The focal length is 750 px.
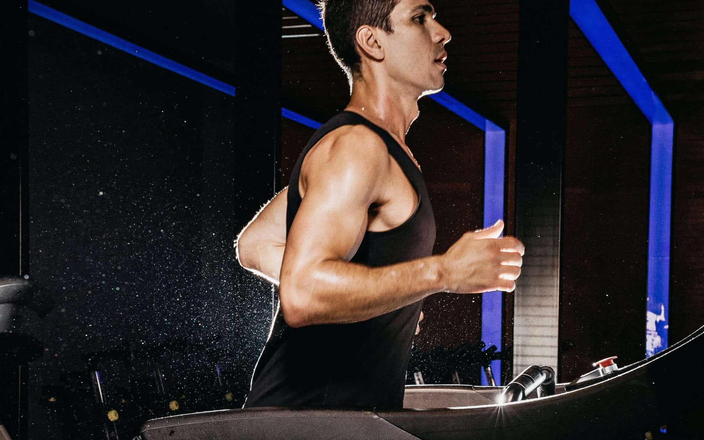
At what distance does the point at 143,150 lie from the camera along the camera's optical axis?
527 cm

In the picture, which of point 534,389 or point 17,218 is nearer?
point 534,389

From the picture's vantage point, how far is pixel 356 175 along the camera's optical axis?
1137 mm

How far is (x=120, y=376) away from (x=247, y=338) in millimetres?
1637

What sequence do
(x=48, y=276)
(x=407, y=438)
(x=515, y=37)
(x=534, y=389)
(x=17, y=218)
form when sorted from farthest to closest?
(x=515, y=37) > (x=48, y=276) > (x=17, y=218) > (x=534, y=389) > (x=407, y=438)

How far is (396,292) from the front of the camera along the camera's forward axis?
3.40 feet

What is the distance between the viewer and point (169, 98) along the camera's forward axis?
18.2 feet

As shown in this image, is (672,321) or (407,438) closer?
(407,438)

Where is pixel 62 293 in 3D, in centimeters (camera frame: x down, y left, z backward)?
(44, 172, -449)

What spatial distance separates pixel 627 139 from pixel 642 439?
143 inches

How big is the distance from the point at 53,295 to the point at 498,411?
415cm

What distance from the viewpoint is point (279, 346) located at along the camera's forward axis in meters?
1.28

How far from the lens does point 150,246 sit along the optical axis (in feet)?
17.4

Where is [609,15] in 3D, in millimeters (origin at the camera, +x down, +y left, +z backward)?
(-969, -1217, -3581)

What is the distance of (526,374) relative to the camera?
4.14 feet

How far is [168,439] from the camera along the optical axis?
937mm

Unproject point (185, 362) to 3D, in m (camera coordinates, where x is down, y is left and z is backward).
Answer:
(1.01, 1.18, -5.31)

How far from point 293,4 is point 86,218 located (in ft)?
6.37

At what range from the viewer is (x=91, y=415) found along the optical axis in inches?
140

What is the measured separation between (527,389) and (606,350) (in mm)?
7126

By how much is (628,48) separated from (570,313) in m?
3.95

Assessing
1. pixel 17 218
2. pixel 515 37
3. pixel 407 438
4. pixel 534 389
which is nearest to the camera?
pixel 407 438

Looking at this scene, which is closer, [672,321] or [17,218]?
[17,218]
